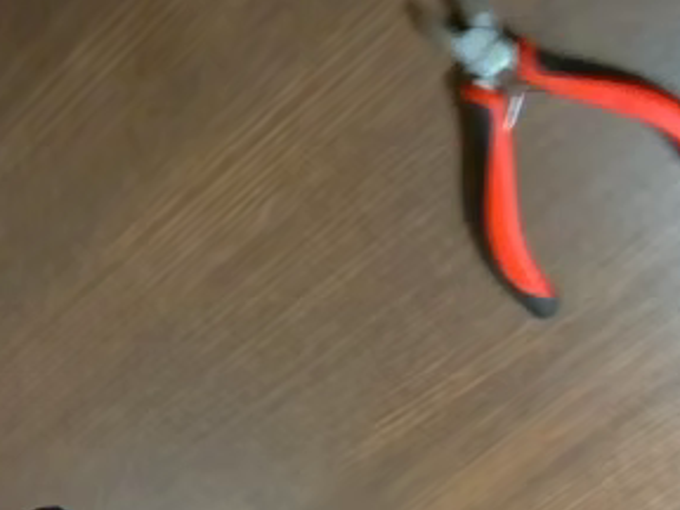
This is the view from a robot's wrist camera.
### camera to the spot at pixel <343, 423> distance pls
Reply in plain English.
I'd estimate 28.9 cm.

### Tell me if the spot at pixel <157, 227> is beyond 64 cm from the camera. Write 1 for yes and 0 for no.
0

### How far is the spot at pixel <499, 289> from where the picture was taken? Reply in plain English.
Roughly 26.2 cm from the viewpoint.

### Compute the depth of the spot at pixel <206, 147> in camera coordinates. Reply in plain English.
Roughly 25.5 cm from the viewpoint.

